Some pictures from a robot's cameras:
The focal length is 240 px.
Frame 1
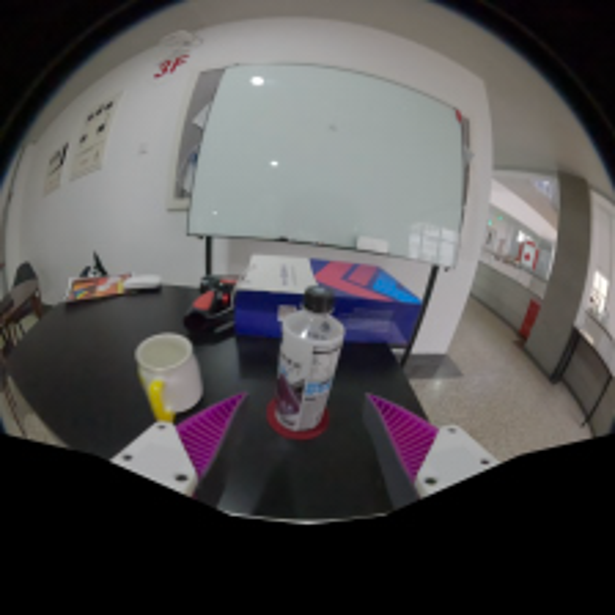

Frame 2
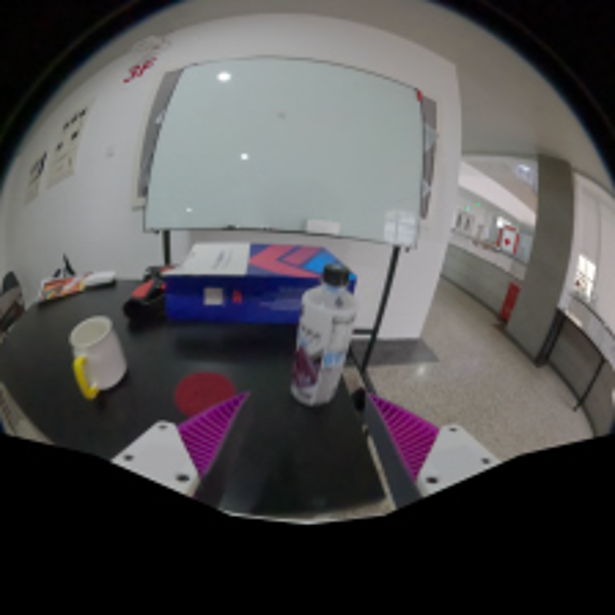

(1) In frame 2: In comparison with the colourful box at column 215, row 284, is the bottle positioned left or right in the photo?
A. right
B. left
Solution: A
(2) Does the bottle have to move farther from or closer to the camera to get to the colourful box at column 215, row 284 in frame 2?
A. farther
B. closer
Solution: A
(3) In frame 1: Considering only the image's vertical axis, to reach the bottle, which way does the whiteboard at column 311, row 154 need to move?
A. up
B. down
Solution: B
